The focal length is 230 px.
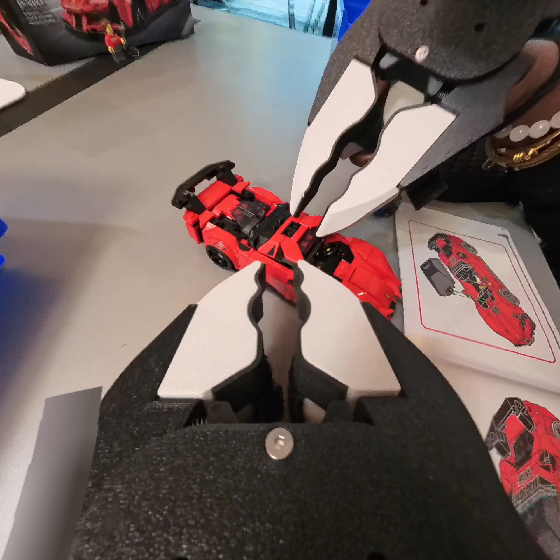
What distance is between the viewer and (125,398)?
0.062 m

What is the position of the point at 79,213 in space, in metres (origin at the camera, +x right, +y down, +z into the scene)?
(-0.171, -0.056, 0.200)

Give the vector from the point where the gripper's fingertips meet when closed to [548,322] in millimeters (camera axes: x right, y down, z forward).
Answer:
(222, 44, 50)

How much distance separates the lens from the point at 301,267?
4.67 inches

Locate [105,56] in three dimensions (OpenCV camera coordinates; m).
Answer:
(-0.265, -0.341, 0.357)

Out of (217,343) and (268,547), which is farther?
(217,343)

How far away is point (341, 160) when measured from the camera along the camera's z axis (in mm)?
289

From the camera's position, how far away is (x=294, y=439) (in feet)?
0.166

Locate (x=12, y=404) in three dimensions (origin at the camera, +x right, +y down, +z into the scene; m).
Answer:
(-0.146, 0.068, 0.128)

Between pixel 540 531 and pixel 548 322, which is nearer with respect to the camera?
pixel 540 531

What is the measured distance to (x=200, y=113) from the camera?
30.6cm

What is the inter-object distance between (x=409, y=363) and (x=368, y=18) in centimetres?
18.0

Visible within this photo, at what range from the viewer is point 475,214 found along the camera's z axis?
26.4cm

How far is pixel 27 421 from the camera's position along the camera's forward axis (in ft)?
0.410

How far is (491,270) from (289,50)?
543mm

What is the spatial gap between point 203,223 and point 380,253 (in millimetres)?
134

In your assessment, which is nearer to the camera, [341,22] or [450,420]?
[450,420]

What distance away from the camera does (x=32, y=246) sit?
17.9cm

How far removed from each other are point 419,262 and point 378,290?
0.257 feet

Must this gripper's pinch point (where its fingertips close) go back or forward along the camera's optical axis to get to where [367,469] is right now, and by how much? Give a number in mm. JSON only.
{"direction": "back", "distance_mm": 99}

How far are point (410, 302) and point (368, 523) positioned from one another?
17.5cm

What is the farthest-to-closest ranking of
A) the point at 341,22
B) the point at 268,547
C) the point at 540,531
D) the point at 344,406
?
the point at 341,22 > the point at 540,531 > the point at 344,406 > the point at 268,547

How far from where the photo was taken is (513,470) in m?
0.119

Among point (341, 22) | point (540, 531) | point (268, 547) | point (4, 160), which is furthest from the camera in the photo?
point (341, 22)

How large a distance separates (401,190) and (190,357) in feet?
0.461

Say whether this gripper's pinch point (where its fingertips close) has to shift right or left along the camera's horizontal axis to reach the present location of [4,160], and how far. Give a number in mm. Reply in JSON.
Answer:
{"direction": "left", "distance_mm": 259}

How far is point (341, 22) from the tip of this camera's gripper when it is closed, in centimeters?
31.8
